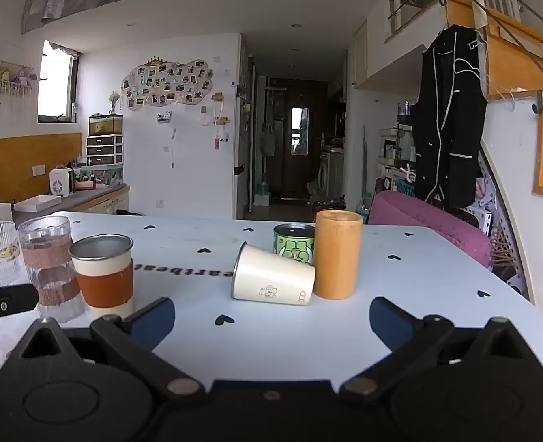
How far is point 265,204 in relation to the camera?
167.67 inches

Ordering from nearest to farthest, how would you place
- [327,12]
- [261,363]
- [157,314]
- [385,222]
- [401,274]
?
[157,314] → [261,363] → [401,274] → [385,222] → [327,12]

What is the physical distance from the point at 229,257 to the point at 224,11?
2084 millimetres

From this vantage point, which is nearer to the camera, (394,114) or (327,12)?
(327,12)

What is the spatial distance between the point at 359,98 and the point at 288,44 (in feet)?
3.177

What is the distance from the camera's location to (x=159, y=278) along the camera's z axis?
46.5 cm

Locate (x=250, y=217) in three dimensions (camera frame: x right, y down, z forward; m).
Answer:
(-0.250, -0.037, 3.659)

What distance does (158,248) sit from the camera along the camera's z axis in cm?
58.7

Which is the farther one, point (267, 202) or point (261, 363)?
point (267, 202)

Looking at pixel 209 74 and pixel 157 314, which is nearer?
pixel 157 314

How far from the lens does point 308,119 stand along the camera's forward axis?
14.810ft

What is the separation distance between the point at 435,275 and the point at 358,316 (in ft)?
0.720

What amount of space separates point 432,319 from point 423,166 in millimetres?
1133

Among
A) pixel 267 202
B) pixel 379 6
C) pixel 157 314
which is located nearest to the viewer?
pixel 157 314

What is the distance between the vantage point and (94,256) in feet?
1.033

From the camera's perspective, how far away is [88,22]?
1652mm

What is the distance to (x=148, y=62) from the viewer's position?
2431 millimetres

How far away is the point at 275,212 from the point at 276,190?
0.893 metres

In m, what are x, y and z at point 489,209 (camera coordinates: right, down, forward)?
(0.649, -0.037, 0.728)

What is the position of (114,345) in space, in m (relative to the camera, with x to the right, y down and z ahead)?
(-0.042, 0.033, 0.068)

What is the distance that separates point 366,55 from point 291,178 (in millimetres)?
2902

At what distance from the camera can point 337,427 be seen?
4.5cm

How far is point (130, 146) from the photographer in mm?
2636
